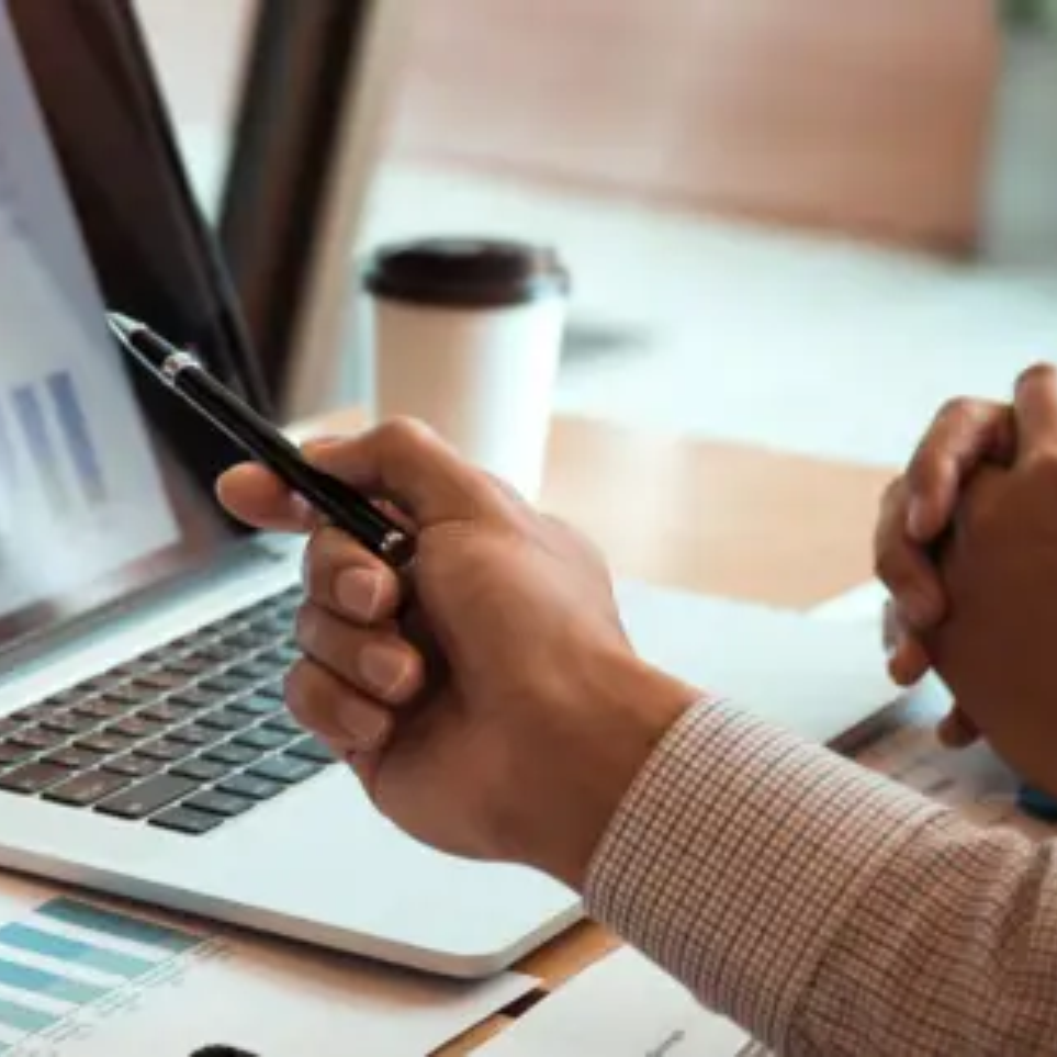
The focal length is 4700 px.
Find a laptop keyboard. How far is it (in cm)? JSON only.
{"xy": [159, 732], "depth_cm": 156.4}
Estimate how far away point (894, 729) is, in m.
1.639
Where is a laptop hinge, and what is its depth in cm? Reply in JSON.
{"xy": [31, 653], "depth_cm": 164.5}
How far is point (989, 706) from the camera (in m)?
1.588
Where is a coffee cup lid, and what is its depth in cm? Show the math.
Pixel: (465, 271)
Edge pixels: (367, 271), (568, 274)
Span in the image = sqrt((568 - 367)^2 + (274 - 271)^2) = 201 px
Physical span ≈ 7.8 cm
Distance from the camera = focal length * physical span / span in the image = 4700 * 7.8 / 201 = 182.4 cm
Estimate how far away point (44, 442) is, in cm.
168.9
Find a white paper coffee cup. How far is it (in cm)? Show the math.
Pixel: (472, 347)
Edge pixels: (436, 242), (525, 495)
Span in the image = sqrt((525 - 436)^2 + (495 - 242)^2) = 268 px
Physical span ≈ 10.5 cm
Distance from the camera = focal length * physical span / span in the image = 4700 * 10.5 / 268 = 184.1 cm
